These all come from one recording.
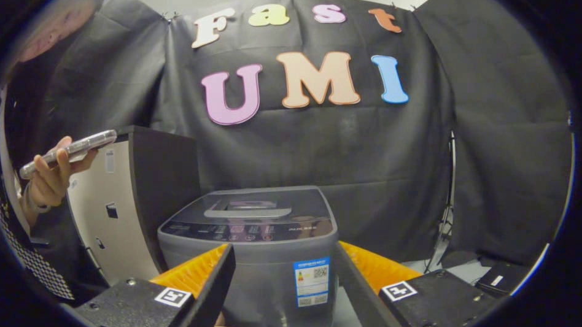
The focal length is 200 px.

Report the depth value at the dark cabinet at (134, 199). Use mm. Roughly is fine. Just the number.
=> 307
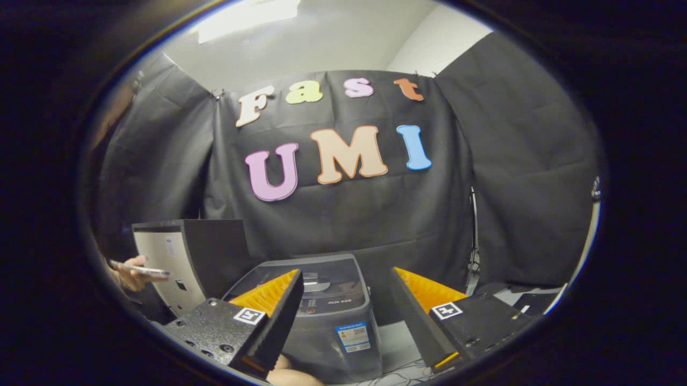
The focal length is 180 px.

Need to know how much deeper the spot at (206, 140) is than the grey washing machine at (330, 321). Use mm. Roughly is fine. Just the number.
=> 451
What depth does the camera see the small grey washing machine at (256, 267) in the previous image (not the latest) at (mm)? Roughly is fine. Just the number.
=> 311
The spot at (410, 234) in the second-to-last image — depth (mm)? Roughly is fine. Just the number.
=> 843
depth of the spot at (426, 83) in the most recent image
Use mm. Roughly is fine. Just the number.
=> 907
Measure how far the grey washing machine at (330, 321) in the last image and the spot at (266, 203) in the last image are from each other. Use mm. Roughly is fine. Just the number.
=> 699
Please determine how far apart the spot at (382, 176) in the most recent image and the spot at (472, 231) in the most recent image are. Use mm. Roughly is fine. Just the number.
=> 706
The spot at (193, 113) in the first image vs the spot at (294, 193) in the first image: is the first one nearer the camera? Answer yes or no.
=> no
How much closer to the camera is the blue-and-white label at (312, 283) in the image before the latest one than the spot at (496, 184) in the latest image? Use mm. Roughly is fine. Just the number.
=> 376
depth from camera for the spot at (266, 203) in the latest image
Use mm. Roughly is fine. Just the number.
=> 805
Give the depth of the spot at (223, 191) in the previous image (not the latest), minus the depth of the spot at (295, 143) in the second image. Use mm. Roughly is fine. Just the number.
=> -145
